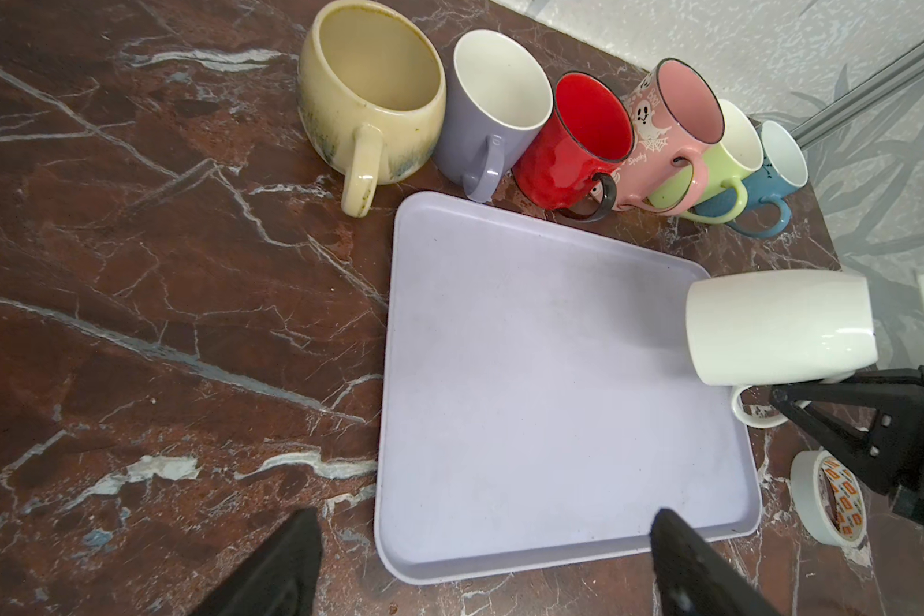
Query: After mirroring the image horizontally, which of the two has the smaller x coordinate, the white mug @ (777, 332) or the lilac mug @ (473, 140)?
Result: the white mug
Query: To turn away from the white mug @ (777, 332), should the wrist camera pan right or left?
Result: left
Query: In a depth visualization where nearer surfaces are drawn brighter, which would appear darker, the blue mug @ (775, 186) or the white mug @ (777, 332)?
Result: the blue mug
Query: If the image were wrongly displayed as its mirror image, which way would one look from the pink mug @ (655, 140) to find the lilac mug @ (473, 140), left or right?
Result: right
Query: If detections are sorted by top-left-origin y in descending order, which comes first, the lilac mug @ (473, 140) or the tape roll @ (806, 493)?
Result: the tape roll
